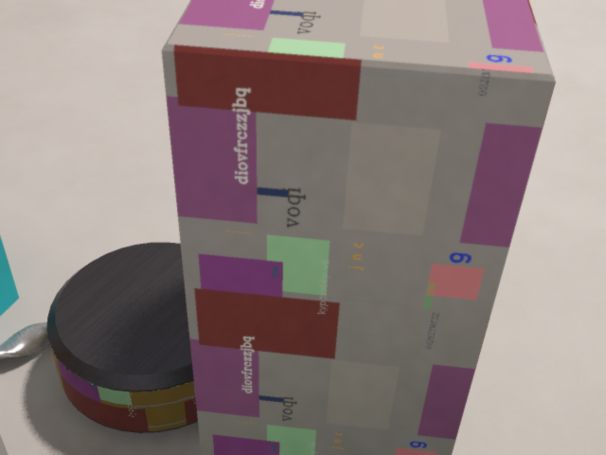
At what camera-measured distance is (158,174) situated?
1.428 ft

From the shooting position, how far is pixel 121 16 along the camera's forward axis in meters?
0.606

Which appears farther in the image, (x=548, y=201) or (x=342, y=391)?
(x=548, y=201)

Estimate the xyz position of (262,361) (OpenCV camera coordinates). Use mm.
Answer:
(-9, 30, 163)

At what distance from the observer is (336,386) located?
0.165 meters

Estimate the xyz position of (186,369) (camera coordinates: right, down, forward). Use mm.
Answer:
(-45, 54, 280)

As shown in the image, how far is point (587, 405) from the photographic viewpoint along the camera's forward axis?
0.315 metres

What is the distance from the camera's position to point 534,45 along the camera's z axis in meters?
0.121

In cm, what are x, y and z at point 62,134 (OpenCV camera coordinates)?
(-15.3, -5.9, 46.6)

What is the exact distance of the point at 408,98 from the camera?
118mm

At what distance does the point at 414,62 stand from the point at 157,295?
216 millimetres

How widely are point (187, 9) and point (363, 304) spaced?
66mm

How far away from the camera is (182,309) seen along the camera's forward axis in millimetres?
303

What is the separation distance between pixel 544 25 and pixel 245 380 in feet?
1.779

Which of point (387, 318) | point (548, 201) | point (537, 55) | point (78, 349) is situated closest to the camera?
point (537, 55)

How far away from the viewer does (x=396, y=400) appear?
0.545 feet

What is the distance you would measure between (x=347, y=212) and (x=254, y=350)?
1.74 inches

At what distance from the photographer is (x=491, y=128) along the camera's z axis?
0.392 ft

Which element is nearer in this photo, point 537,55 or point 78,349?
point 537,55

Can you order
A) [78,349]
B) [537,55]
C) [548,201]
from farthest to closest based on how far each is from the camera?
[548,201] → [78,349] → [537,55]

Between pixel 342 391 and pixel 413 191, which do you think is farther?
pixel 342 391

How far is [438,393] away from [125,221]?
27.3 cm

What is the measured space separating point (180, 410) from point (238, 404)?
0.403 feet
